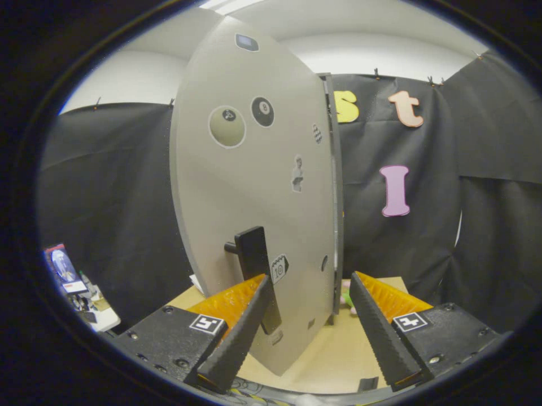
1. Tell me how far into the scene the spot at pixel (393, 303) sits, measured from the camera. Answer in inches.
3.1 in.
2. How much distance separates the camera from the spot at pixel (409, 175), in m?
0.694 m or so.
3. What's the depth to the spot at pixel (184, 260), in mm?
I'd say 1093 mm.
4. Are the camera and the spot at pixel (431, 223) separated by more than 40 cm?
yes
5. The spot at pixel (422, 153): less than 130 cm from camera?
yes
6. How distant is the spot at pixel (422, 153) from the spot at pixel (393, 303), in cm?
Roughly 93.8 cm in a straight line.
